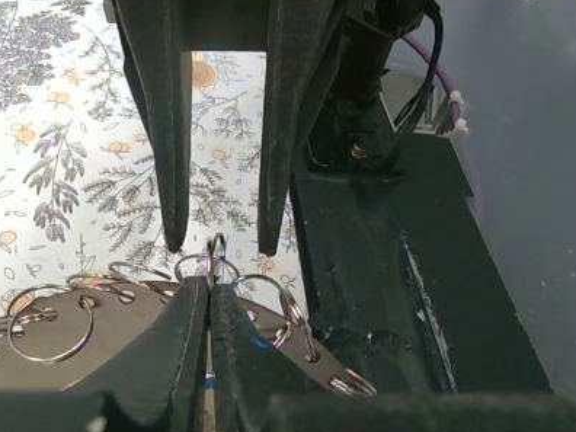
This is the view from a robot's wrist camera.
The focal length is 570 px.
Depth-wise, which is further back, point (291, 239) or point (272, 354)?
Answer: My answer is point (291, 239).
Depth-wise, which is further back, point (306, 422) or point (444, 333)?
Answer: My answer is point (444, 333).
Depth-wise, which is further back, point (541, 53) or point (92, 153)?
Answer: My answer is point (541, 53).
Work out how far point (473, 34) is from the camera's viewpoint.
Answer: Roughly 59 cm from the viewpoint.
